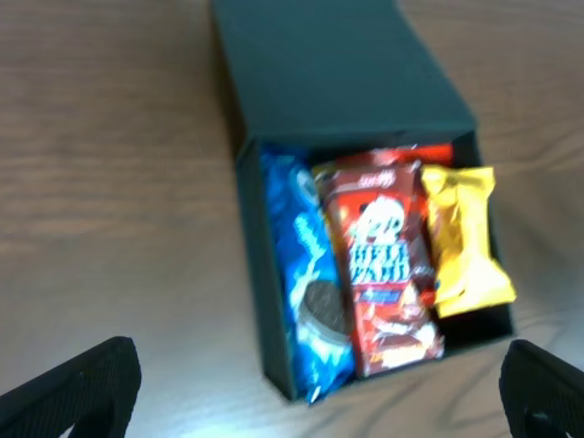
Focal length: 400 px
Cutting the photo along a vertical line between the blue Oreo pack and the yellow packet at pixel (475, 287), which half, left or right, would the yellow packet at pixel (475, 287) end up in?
right
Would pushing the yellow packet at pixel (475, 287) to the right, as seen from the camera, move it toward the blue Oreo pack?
no
